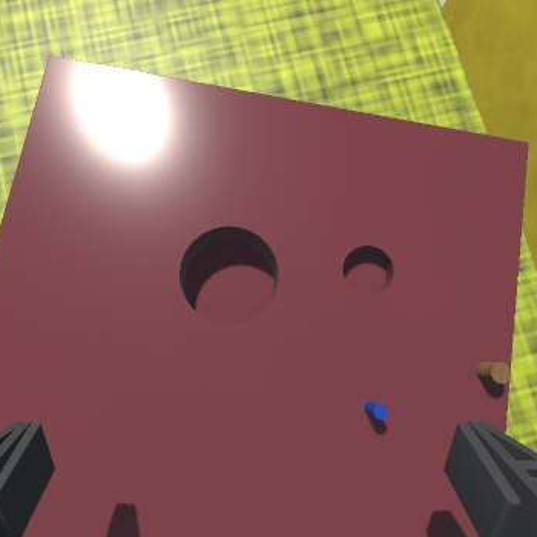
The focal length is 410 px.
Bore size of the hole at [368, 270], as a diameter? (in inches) 0.7
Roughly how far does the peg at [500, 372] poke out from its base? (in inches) 0.3
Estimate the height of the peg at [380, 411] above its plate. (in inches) 0.3
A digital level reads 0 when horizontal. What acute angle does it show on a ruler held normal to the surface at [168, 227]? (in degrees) 90
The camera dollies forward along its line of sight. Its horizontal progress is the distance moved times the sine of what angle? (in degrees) 14
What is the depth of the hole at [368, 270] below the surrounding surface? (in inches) 0.3
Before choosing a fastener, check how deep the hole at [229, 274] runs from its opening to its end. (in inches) 0.6
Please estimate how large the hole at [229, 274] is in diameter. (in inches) 1.3
